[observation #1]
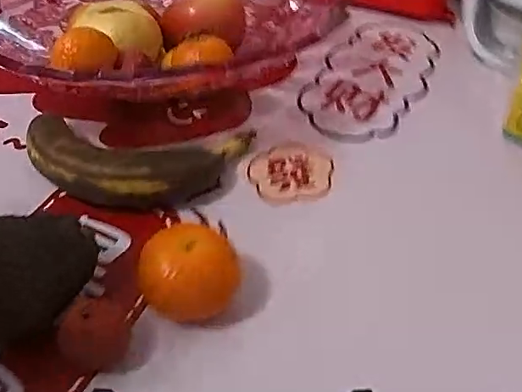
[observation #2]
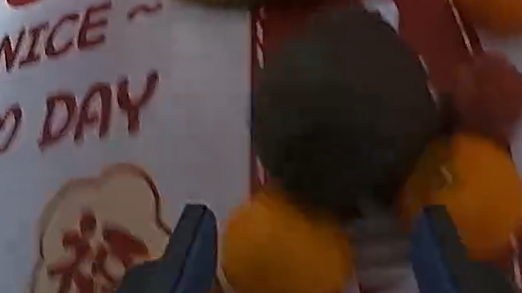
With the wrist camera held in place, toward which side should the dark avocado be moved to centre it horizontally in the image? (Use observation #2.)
left
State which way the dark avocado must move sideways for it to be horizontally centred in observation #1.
right
